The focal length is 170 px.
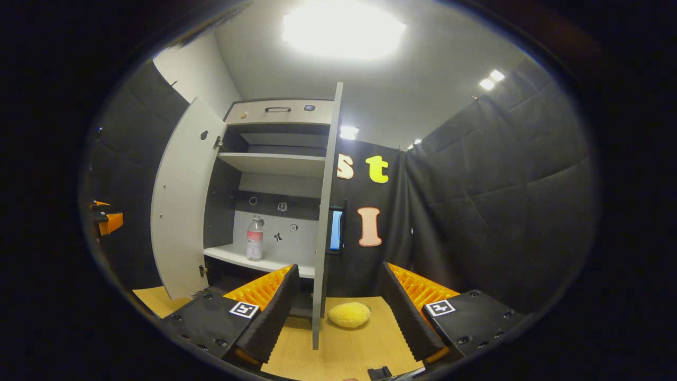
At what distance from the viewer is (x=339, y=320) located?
491 millimetres

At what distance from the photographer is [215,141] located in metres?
0.525

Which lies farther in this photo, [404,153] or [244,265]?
[404,153]

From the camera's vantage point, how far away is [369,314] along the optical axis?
20.77 inches

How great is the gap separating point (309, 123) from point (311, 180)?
348 mm

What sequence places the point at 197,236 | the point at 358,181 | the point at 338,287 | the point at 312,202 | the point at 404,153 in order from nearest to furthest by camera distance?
the point at 197,236
the point at 312,202
the point at 338,287
the point at 358,181
the point at 404,153

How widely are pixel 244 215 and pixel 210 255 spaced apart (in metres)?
0.340

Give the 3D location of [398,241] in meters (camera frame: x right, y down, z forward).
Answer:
(0.433, 0.385, 1.127)

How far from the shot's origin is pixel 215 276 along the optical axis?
51.5 cm

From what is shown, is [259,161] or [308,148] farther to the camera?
[308,148]

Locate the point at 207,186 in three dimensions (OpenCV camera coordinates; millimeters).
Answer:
(-517, -39, 526)

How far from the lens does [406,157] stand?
1.382 m

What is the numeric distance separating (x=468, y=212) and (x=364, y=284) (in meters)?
0.857

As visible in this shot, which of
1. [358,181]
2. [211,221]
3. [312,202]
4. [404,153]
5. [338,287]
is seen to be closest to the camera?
[211,221]

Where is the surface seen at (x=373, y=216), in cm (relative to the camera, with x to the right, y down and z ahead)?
(25.0, 17.4, 117.5)

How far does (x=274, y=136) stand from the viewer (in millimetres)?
735

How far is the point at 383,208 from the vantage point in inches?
47.82

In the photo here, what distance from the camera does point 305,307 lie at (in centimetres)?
49.5

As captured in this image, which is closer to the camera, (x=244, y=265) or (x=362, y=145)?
(x=244, y=265)

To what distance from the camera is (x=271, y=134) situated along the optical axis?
711 millimetres

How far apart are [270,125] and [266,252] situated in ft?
2.257

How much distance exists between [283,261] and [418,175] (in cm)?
111.4

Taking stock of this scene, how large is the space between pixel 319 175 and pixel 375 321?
877 mm
